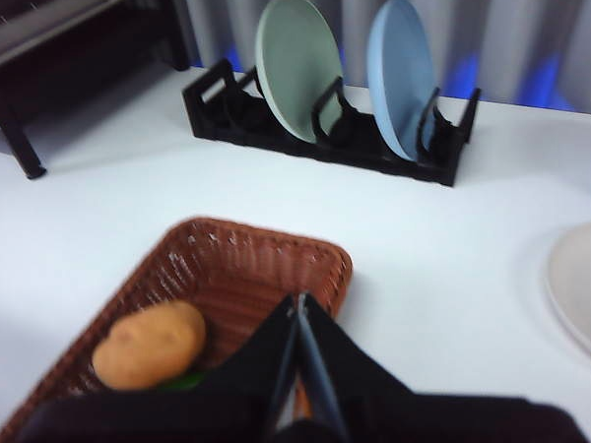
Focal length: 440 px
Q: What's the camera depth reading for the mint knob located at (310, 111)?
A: I don't see a mint knob.
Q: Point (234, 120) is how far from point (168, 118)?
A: 15.9 cm
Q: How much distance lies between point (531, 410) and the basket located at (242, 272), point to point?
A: 42.0 cm
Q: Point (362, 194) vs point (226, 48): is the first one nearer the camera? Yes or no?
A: yes
